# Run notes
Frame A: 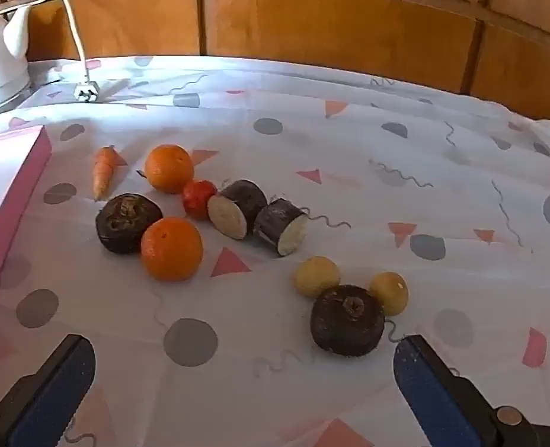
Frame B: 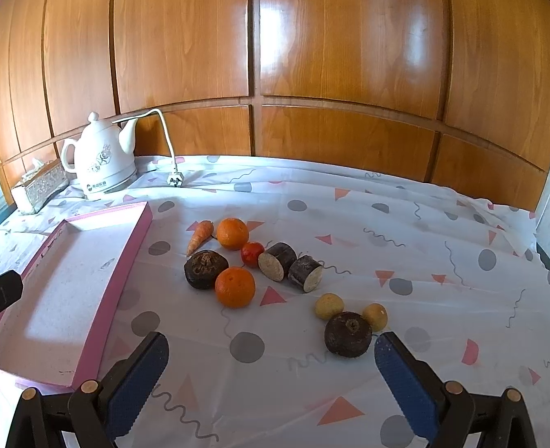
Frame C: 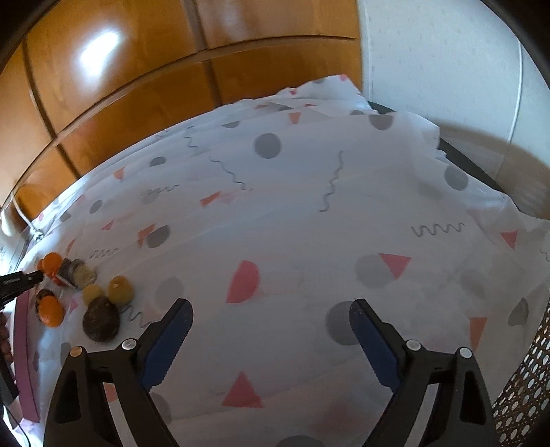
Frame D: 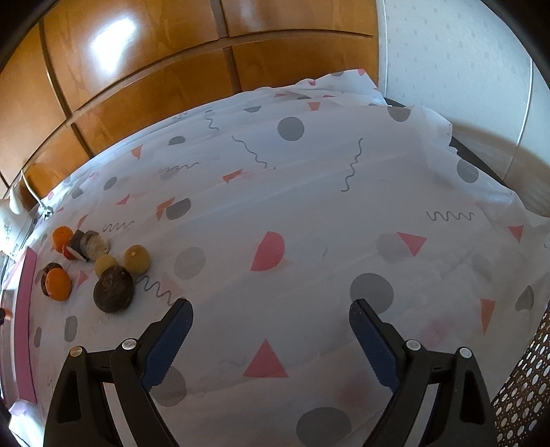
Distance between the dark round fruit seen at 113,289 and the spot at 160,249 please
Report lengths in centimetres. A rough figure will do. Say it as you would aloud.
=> six centimetres
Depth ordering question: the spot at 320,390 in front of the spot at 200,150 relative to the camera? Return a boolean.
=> true
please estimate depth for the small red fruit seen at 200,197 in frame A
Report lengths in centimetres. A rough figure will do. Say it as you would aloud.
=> twenty-six centimetres
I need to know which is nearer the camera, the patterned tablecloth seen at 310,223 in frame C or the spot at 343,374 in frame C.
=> the spot at 343,374 in frame C
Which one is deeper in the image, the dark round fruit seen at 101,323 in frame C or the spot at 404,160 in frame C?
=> the spot at 404,160 in frame C
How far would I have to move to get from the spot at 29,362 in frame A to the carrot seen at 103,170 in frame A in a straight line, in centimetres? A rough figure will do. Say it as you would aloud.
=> eighteen centimetres
